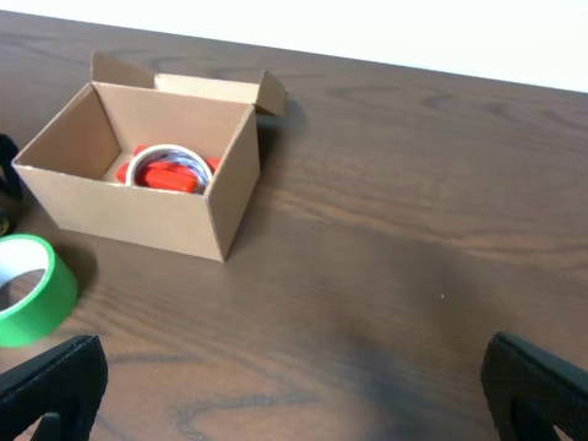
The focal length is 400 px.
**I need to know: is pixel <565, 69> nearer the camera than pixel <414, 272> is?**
Nope

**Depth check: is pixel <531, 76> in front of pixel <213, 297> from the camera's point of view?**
Nope

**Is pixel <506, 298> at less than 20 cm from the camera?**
Nope

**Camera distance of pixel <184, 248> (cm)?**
39.2

